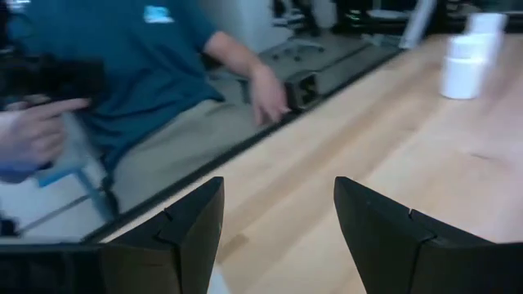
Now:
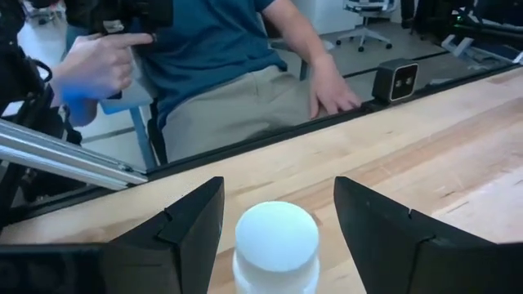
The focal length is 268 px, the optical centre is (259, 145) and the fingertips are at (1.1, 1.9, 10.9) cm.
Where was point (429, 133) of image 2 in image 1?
[335, 130]
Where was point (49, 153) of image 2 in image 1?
out of view
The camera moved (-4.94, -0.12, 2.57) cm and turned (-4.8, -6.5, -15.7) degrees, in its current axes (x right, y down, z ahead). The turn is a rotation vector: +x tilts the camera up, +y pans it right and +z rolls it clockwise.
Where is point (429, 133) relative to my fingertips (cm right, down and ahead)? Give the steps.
Match in image 1: (335, 130)
Lens distortion: small
With the camera's turn undone = (335, 130) rotated by (4.8, 6.5, 15.7) degrees = (374, 133)
Parallax in x = 374 - 429 = -55 px
Pixels from centre = 374 - 259 = 115 px
Depth = (focal length · move right - pixels from centre · move ahead) / parallax = (268 · (-4.94) - 115 · 2.57) / (-55) = (-1323.92 - 295.55) / (-55) = -1619.47 / (-55) = 29.4 cm
Right of the camera ≈ 18.9 cm
Down from the camera ≈ -1.3 cm
From the fingertips = (right, down, depth) - fingertips = (18.9, -1.3, 29.4) - (1.1, 1.9, 10.9) = (17.8, -3.2, 18.5) cm
Is that point where the fingertips would close? no
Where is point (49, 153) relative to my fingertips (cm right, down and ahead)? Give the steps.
Match in image 1: out of view, so can't triangulate
Depth ≈ 19.5 cm
Right of the camera ≈ -15.5 cm
Down from the camera ≈ 0.6 cm
From the fingertips = (right, down, depth) - fingertips = (-15.5, 0.6, 19.5) - (1.1, 1.9, 10.9) = (-16.6, -1.3, 8.6) cm
Is that point where the fingertips would close? no
